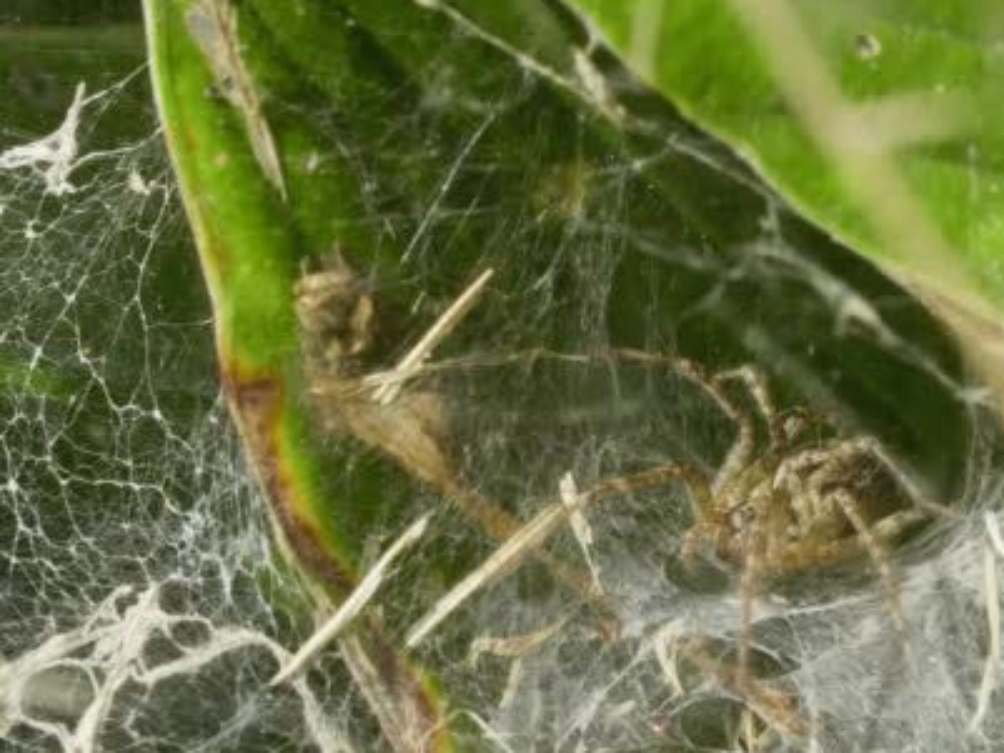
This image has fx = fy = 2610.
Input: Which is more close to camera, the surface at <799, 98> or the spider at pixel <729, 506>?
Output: Closer: the surface at <799, 98>
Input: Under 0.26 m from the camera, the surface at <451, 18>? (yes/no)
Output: Yes
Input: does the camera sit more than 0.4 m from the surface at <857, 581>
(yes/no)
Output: No
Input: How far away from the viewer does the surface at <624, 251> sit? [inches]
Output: About 5.6 in.
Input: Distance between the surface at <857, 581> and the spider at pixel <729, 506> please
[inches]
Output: My estimate is 0.3 in.
